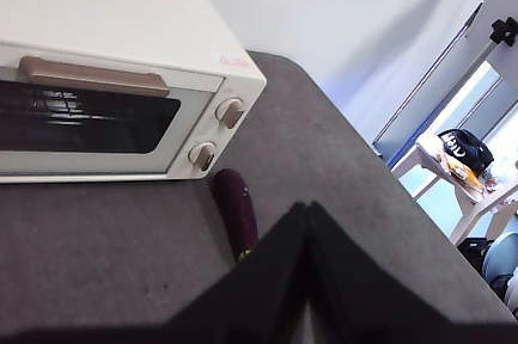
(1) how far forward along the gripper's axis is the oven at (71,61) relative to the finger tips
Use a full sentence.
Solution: Projected onto the approach axis, the distance from the fingertips to the oven at (71,61) comes to 366mm.
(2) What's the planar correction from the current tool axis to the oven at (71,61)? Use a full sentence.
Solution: To line the gripper up with the oven at (71,61) in its own frame, it should move 210mm left and 58mm down.
